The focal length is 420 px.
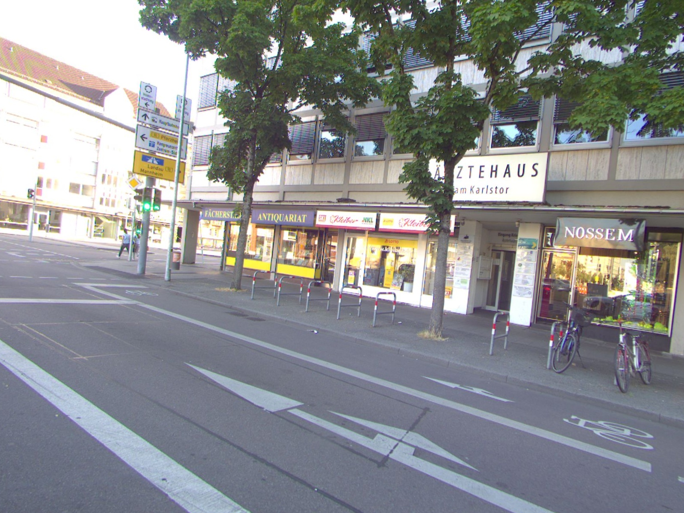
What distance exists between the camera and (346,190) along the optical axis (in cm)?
1656

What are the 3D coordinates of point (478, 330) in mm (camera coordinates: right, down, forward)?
(3529, 1832, 10729)

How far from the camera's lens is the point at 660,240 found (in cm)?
1021

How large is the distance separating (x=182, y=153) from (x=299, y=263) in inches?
250

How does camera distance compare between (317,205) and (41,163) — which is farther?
(41,163)

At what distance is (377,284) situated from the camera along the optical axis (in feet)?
60.6

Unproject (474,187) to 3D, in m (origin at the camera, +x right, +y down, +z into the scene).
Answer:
(3.68, -1.86, 11.62)

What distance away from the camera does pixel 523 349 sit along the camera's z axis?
885 centimetres

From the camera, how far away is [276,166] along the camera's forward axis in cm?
1898

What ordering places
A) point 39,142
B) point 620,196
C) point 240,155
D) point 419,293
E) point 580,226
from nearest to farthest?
point 580,226 → point 620,196 → point 419,293 → point 240,155 → point 39,142

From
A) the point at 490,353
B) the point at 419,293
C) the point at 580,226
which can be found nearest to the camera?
the point at 490,353

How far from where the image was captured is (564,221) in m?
10.3

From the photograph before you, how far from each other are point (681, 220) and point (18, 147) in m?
60.6

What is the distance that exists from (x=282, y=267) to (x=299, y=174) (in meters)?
3.92

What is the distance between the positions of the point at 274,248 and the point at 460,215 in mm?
9134

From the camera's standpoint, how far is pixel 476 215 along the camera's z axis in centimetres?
1207

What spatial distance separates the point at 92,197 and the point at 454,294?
56.6 meters

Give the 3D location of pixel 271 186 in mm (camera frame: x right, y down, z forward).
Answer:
(-3159, -3033, 19209)

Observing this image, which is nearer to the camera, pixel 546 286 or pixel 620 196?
pixel 620 196

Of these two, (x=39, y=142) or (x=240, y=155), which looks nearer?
(x=240, y=155)

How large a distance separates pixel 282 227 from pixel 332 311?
8181mm

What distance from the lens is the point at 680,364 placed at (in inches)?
354

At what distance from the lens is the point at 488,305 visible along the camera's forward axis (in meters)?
15.6
